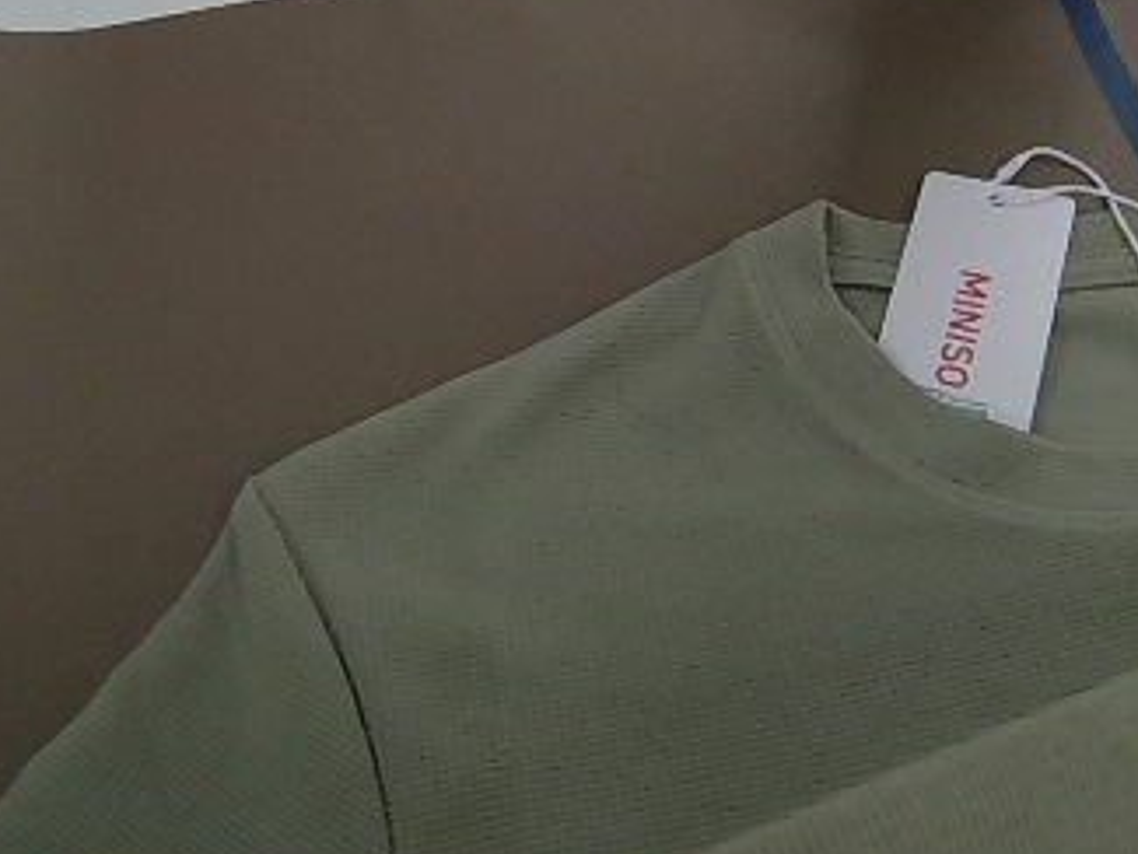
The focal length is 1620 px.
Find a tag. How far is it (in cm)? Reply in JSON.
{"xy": [989, 246], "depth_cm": 43.3}
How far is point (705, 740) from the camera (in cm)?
35.5
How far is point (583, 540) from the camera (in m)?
0.389
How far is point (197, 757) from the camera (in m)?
0.362
